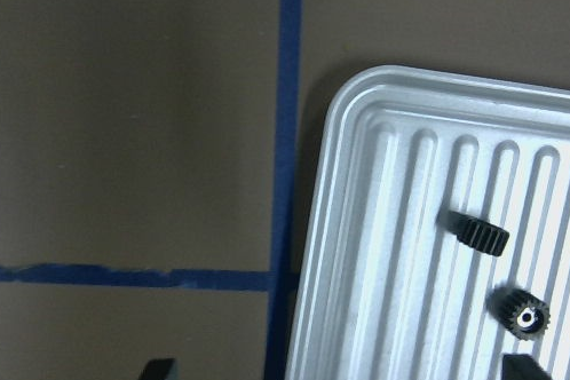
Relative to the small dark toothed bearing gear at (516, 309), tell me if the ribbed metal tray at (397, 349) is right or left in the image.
Left
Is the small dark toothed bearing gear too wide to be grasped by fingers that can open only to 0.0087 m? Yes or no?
Yes
